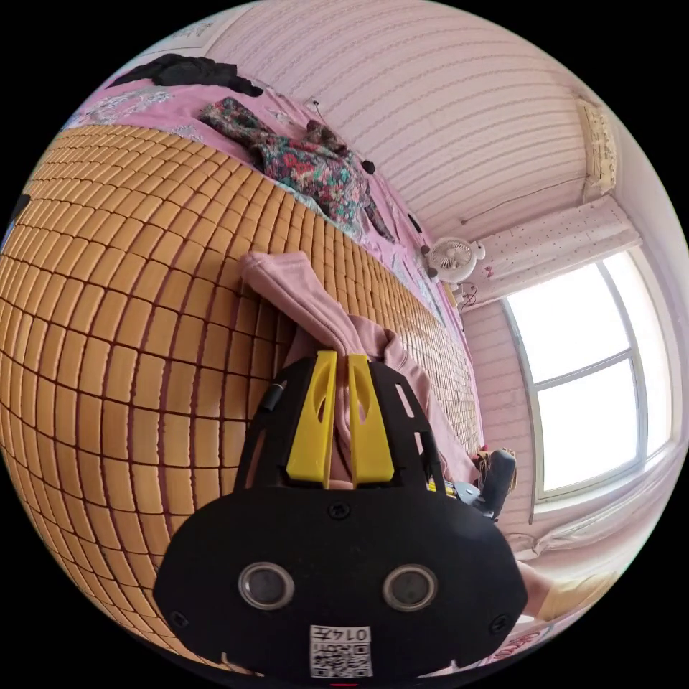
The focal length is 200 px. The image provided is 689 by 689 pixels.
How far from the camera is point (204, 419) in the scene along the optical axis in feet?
0.537

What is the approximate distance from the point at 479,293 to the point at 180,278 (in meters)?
2.565

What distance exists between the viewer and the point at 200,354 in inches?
6.98

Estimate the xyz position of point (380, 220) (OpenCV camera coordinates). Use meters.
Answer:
(0.132, -0.531, 0.719)

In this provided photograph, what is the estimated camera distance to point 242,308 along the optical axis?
0.749 ft

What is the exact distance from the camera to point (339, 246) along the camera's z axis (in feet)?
1.467

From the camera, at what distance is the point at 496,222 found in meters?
1.733

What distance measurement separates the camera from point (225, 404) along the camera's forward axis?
0.607 ft

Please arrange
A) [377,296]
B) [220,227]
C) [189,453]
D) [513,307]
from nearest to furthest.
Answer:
[189,453], [220,227], [377,296], [513,307]

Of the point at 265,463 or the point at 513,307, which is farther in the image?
the point at 513,307

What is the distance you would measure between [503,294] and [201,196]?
2587mm

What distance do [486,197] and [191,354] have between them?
2.658 m

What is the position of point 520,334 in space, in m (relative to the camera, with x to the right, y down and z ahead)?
(1.971, -0.187, 1.788)

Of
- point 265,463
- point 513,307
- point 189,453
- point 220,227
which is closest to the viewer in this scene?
point 265,463

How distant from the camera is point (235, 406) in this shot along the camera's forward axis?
0.633ft

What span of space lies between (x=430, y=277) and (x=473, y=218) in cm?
157.5

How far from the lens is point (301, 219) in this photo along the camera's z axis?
36.9 centimetres

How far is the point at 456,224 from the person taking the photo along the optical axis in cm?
188.0

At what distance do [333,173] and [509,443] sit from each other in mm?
2497

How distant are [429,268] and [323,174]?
962 mm

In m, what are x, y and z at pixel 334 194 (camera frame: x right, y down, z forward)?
(-0.035, -0.396, 0.420)

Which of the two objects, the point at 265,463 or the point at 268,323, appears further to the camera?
the point at 268,323

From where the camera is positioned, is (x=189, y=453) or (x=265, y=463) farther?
(x=189, y=453)
